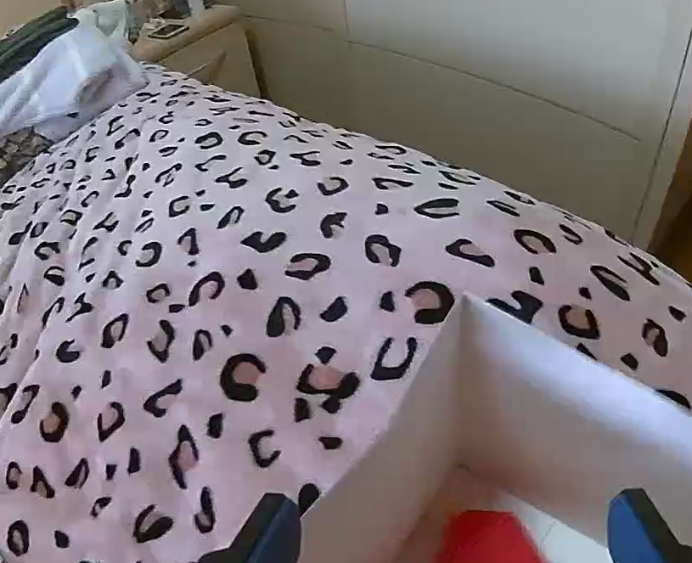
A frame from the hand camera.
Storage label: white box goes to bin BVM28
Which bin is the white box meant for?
The white box is meant for bin BVM28.
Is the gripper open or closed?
Open
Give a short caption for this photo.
Robot gripper working in a bedroom
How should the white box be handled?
Gently, without crushing its thin sides
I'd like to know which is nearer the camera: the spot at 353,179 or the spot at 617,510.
The closer one is the spot at 617,510.
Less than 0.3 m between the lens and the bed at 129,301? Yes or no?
No
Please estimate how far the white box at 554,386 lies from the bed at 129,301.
It comes to 0.384 m.
